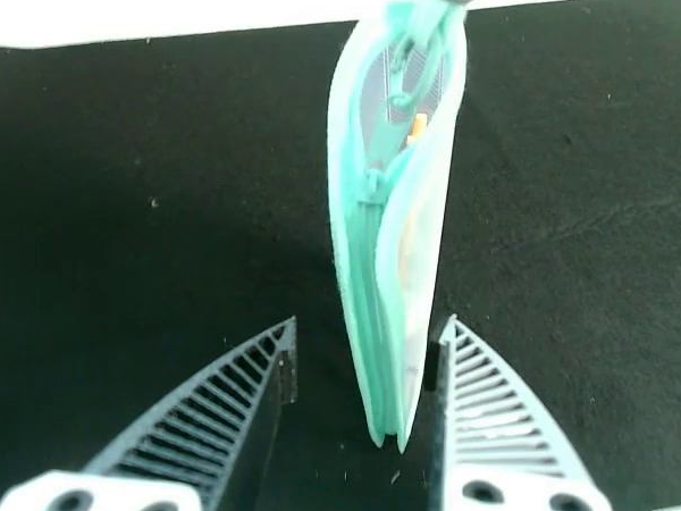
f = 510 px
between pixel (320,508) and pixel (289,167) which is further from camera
Pixel (289,167).
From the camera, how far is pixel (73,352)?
29.6 cm.
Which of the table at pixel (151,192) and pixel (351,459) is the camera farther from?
The table at pixel (151,192).
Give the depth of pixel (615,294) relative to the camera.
36.7 cm.
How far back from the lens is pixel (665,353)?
35.3 cm.
